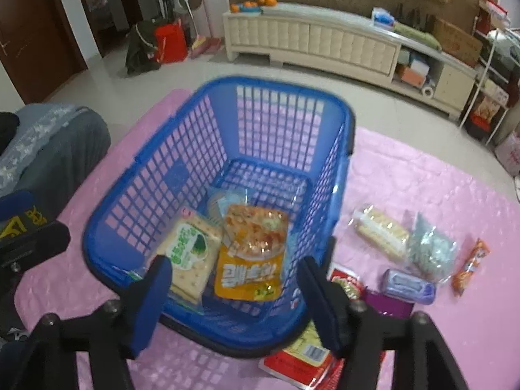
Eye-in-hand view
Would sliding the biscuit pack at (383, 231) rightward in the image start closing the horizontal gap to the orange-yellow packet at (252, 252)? no
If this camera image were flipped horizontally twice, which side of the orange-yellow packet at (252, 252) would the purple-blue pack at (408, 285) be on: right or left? right
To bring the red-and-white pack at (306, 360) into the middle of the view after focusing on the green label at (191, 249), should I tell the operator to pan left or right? right
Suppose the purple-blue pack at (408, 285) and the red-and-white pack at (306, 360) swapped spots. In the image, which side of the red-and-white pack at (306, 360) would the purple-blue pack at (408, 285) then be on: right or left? left
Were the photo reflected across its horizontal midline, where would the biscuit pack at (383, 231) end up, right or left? right
